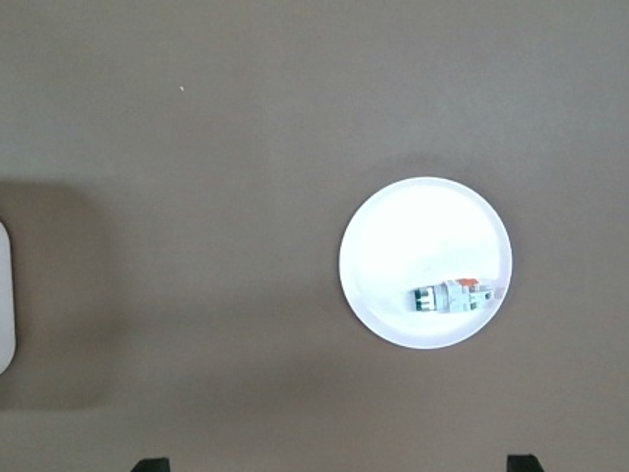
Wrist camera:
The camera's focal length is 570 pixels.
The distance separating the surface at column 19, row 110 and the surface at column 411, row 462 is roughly 58 centimeters.
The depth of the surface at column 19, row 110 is 65 centimeters.
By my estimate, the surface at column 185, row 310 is 65 centimeters from the camera.
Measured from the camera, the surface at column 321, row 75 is 61 centimeters away.
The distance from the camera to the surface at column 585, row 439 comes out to 61 centimeters.
